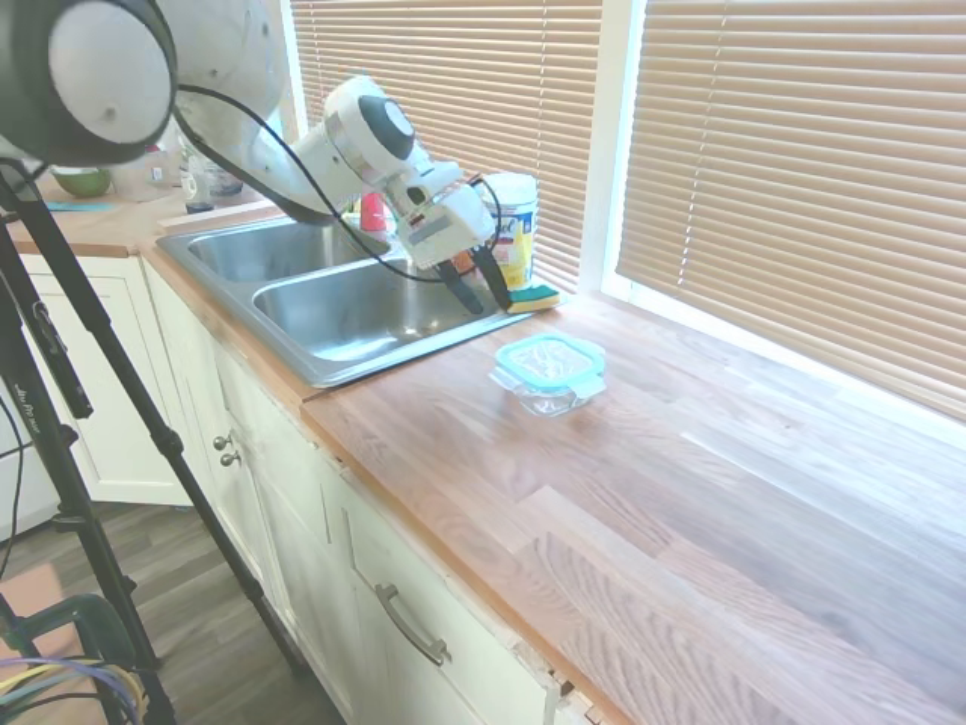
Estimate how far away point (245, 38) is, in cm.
45.8
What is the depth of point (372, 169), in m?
0.688
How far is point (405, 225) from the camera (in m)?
0.858
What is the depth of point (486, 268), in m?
0.795
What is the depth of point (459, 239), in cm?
77.3
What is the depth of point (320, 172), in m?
0.684
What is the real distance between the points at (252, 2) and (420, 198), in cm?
31.1
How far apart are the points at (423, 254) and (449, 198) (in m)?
0.153
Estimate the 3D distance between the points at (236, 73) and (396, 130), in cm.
23.4
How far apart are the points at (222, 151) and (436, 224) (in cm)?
29.4
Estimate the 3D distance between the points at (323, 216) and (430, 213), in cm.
13.5
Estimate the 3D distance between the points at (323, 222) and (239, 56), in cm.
28.3
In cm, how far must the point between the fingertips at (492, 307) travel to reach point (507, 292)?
5.2
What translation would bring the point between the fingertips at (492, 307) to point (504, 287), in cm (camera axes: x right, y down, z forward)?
1.6, -2.2, -4.9
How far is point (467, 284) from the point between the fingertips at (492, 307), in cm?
5.8
